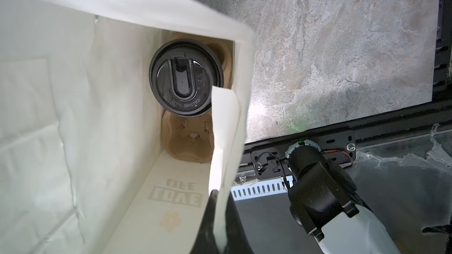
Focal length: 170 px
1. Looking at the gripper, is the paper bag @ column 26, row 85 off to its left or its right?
Left
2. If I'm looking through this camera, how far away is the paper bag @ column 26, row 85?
0.089 meters
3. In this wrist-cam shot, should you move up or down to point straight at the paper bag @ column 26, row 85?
Up
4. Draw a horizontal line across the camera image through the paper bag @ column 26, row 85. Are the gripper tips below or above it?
Below
